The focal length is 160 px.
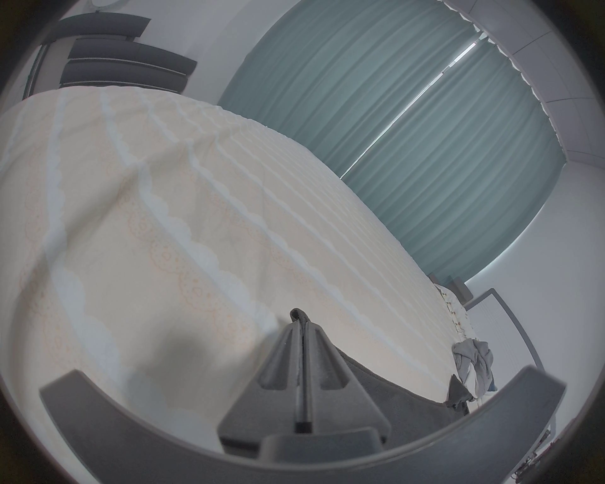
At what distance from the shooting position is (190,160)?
0.15 meters

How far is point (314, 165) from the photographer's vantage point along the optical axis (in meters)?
0.65

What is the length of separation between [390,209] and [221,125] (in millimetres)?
1357

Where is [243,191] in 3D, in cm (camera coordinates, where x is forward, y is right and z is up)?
(18.5, -6.8, 6.1)

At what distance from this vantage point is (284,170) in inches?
13.34

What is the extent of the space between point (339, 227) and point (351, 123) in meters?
1.26

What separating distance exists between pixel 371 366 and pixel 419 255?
5.202ft

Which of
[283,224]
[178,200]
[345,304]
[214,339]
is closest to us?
[214,339]

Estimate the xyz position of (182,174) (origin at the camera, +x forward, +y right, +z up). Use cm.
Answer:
(13.3, -11.7, 6.7)

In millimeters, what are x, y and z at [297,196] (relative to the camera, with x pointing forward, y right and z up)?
(282, -6, 81)

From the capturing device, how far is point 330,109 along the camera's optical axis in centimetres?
110.6

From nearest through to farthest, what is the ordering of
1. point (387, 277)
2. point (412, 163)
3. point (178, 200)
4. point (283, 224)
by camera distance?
point (178, 200)
point (283, 224)
point (387, 277)
point (412, 163)

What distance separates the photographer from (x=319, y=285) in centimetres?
16.3

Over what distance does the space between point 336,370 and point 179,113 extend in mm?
407

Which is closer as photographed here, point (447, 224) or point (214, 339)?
point (214, 339)

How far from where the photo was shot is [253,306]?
0.339 ft

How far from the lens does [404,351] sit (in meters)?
0.19

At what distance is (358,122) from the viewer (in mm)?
1081

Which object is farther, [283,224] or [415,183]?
[415,183]

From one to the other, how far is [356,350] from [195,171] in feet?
0.80

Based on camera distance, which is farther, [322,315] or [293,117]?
[293,117]

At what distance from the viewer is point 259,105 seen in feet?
4.20

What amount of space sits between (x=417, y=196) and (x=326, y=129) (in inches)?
36.91
